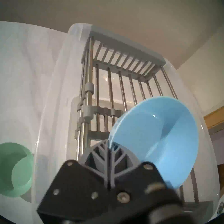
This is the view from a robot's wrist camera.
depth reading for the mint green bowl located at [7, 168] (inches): 8.0
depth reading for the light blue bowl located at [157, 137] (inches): 7.1
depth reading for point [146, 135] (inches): 6.7
